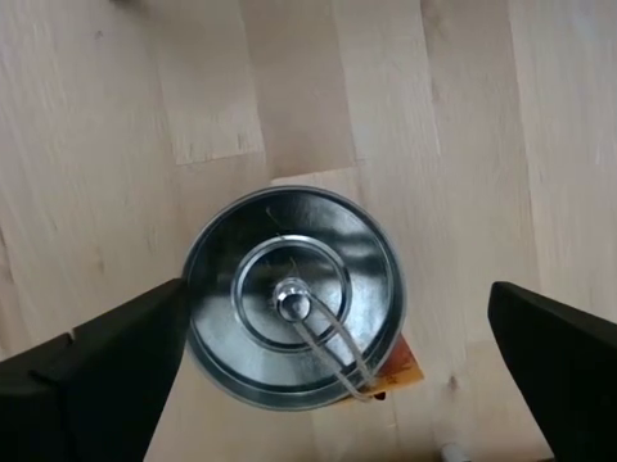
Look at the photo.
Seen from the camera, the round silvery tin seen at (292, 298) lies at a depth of 133mm.
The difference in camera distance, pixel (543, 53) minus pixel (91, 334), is 152mm.
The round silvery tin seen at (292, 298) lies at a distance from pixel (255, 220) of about 28mm.
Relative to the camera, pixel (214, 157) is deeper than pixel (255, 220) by 82mm.
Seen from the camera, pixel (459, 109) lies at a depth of 224mm.
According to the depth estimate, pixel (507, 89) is 224mm from the camera.
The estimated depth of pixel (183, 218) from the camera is 218mm.
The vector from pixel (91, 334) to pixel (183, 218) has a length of 150mm.
